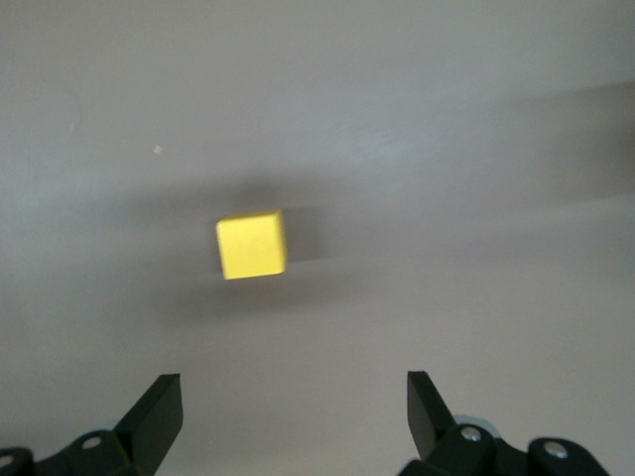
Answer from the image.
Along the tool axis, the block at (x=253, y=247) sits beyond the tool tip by 6.4 inches.
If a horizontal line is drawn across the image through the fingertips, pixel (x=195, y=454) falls below it.
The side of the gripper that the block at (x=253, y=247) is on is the left.
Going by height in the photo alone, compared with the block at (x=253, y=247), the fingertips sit lower.
